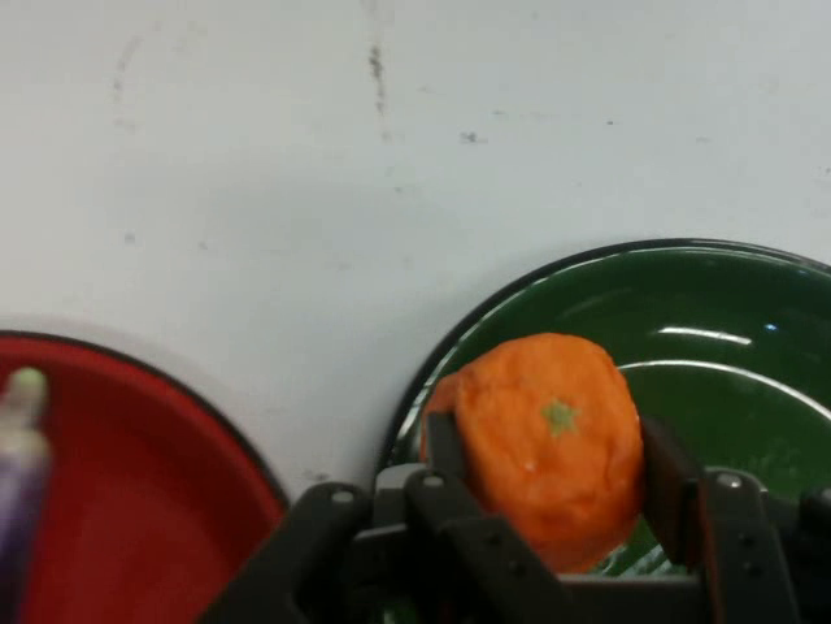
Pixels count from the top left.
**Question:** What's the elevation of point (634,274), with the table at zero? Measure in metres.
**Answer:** Measured up from the table, point (634,274) is at 0.025 m.

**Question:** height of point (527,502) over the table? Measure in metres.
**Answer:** Relative to the table, the height of point (527,502) is 0.111 m.

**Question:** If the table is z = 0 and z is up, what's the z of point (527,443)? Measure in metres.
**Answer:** Point (527,443) is 0.109 m above the table.

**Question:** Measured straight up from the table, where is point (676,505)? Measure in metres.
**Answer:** Relative to the table, the height of point (676,505) is 0.122 m.

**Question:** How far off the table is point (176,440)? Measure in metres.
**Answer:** Measured up from the table, point (176,440) is at 0.026 m.

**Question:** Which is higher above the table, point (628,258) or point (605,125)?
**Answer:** The one that's higher is point (628,258).

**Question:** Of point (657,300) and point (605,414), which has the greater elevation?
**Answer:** Of point (657,300) and point (605,414), point (605,414) is higher.

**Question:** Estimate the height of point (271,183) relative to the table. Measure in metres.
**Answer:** Point (271,183) is 0.000 m above the table.

